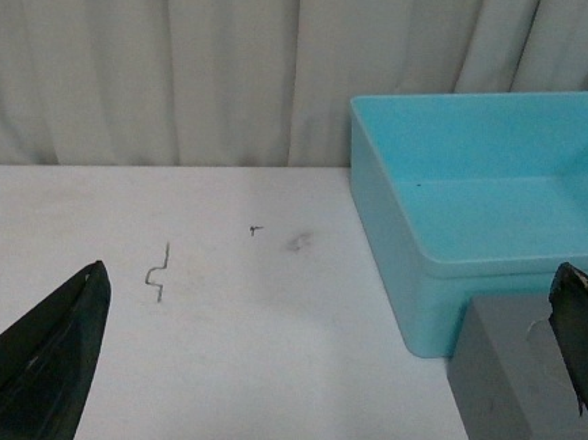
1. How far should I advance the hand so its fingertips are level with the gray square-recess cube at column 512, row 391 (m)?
0.105 m.
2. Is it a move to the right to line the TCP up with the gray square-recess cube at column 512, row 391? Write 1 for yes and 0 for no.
1
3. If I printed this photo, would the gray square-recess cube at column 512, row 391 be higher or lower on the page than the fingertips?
Lower.
